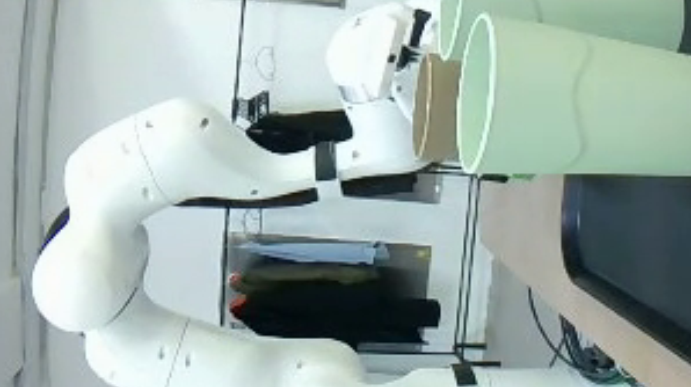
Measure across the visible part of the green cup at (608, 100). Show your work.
Actual span ≈ 7.1 cm
Endpoints: (606, 172), (611, 40)
Span in pixels = √((611 - 606)² + (172 - 40)²) = 132 px
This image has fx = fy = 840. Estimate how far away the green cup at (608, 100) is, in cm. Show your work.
Distance from the camera = focal length × actual span / span in pixels = 840 × 7.1 / 132 = 45.2 cm
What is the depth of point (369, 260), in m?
4.099
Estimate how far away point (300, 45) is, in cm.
424.2
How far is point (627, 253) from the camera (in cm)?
63.3
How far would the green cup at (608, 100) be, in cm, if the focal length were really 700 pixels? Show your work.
Distance from the camera = focal length × actual span / span in pixels = 700 × 7.1 / 132 = 37.7 cm
